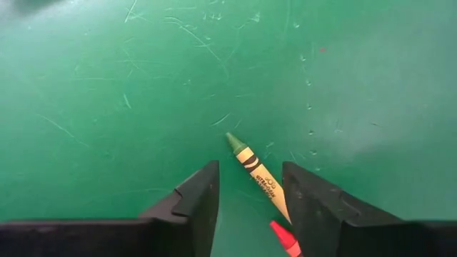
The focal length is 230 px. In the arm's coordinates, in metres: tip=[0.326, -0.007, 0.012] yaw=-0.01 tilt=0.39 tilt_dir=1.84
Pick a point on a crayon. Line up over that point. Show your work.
Crayon: at (246, 157)
Spot straight below the gripper: (252, 167)
Error right in the picture ≈ -0.003 m
Error up in the picture ≈ 0.006 m
Picture right, in the arm's axes = (cos(yaw), sin(yaw)) = (cos(-0.01), sin(-0.01)) = (1.000, -0.010)
Picture up, in the arm's axes = (-sin(yaw), cos(yaw)) = (0.010, 1.000)
Move = error right × picture right + error up × picture up = -0.003 × (1.000, -0.010) + 0.006 × (0.010, 1.000) = (-0.003, 0.006) m
Target = tip + move = (0.326, -0.007) + (-0.003, 0.006) = (0.323, -0.001) m
Distance to move = √((-0.003)² + 0.006²) = 0.007 m
Lined up before moving (within 0.02 m)? 0.007 < 0.02, so yes
